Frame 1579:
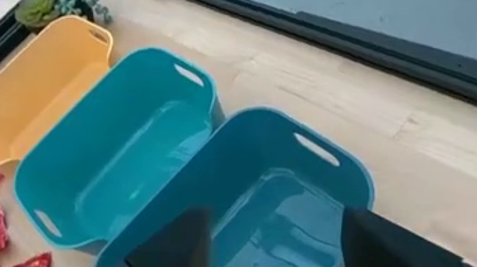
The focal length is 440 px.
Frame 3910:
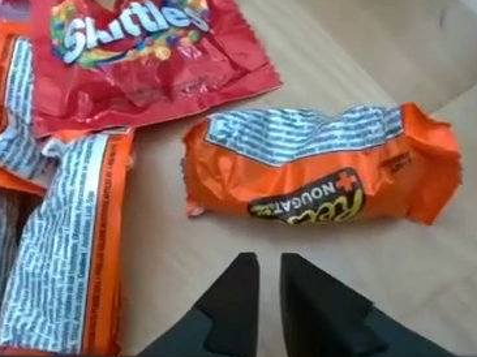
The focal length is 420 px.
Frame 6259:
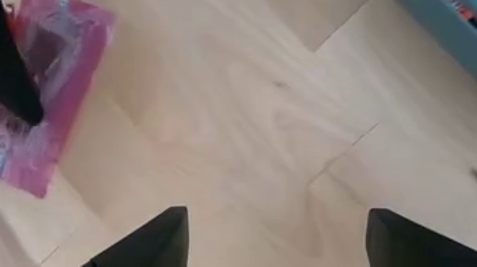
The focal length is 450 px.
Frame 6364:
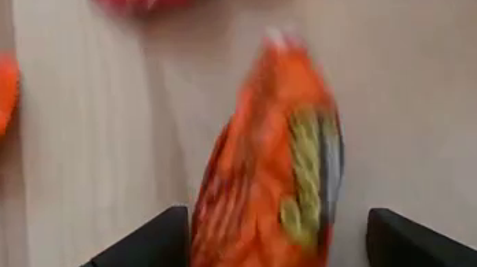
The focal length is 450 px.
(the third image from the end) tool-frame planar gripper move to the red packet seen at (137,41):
left 4.1cm, up 5.3cm
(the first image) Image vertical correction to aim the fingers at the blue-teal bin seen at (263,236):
down
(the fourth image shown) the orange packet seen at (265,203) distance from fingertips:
2.2cm
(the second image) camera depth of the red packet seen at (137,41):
14.1cm
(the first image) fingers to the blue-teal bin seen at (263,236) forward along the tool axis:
24.0cm
